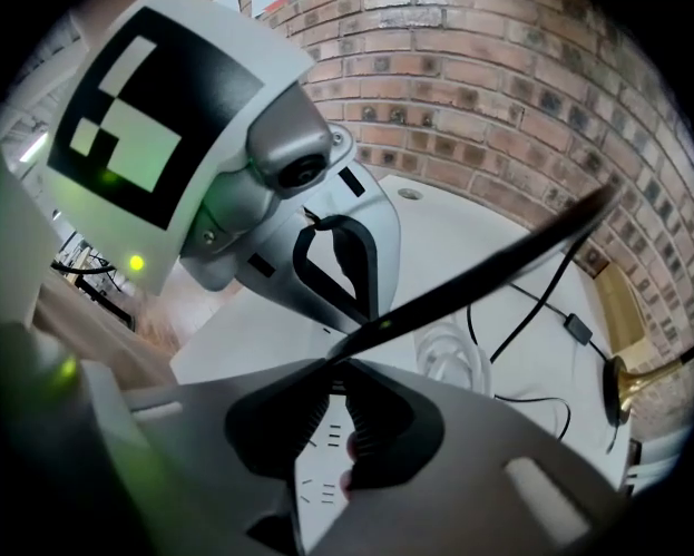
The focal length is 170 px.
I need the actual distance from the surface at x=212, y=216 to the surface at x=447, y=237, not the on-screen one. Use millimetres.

Straight line: 307 mm.

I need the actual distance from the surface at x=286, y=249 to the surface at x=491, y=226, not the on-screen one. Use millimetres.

Straight line: 399 mm.

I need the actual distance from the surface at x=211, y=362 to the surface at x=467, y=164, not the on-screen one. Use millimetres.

Straight line: 578 mm.

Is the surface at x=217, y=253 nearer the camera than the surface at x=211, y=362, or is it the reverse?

The surface at x=217, y=253 is nearer.

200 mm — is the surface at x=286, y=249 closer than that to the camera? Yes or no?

yes

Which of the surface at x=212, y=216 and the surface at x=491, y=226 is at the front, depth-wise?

Looks like the surface at x=212, y=216.

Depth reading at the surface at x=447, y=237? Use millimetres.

Maybe 259 mm.

